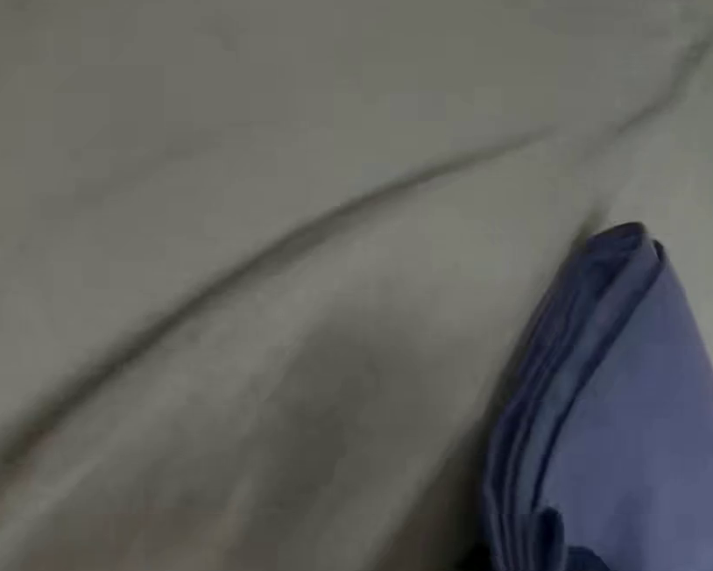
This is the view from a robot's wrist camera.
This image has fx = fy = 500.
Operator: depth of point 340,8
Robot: ~4.0 in
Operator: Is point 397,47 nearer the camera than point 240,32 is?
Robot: no
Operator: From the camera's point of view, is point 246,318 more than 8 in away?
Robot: no
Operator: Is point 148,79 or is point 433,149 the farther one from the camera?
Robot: point 433,149
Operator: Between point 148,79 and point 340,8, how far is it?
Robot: ~1.8 in
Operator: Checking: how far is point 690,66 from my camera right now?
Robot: ~10.2 in
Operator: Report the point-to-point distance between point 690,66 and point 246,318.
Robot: ~12.8 in
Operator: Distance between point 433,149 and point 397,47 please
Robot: ~1.0 in
